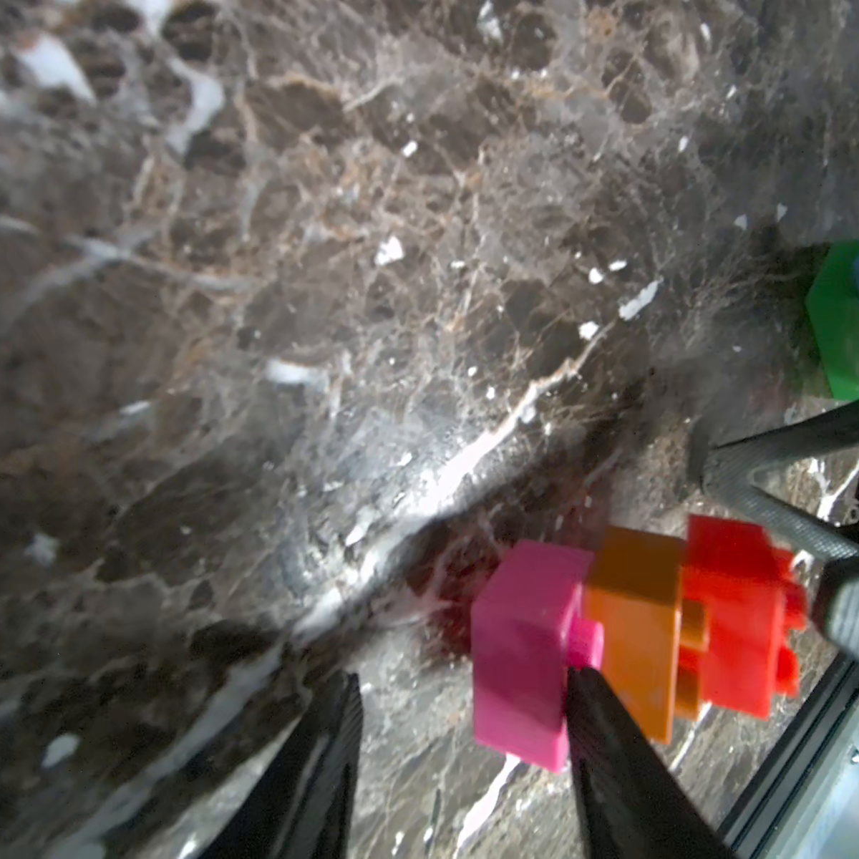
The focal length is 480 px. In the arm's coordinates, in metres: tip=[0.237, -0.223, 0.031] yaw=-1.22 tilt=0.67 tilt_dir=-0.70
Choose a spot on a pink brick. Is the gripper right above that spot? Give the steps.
Pink brick: pixel (515, 653)
Going straight down, the gripper lands at: (409, 641)
Gap right in the image ≈ 0.010 m
Gap up in the image ≈ 0.007 m, after correcting for the viewing angle (in raw pixels, the point is below the landing spot)
Image right, in the arm's axes = (cos(yaw), sin(yaw)) = (cos(-1.22), sin(-1.22)) = (0.344, -0.939)
Image up, in the arm's axes = (-sin(yaw), cos(yaw)) = (0.939, 0.344)
Move = gap right × image right + gap up × image up = 0.010 × (0.344, -0.939) + 0.007 × (0.939, 0.344) = (0.010, -0.007) m
Goal = tip + move = (0.237, -0.223) + (0.010, -0.007) = (0.247, -0.230) m
Length of the move = √(0.010² + (-0.007)²) = 0.012 m
Lined up (within 0.02 m)? 0.012 < 0.02, so yes
